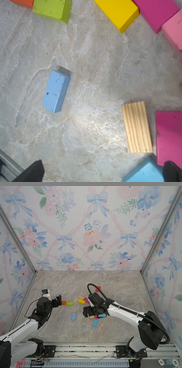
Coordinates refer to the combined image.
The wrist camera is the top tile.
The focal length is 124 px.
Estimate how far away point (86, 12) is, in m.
0.186
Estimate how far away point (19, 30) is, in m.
0.235
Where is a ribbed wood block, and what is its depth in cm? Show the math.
Location: (136, 128)
Edges: (125, 130), (149, 126)
Apparent size = sqrt((149 - 125)^2 + (130 - 126)^2) = 24 px
Real size: about 3.0 cm
Distance = focal length * real size / apparent size = 124 * 3.0 / 24 = 15.5 cm
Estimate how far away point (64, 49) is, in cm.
20.5
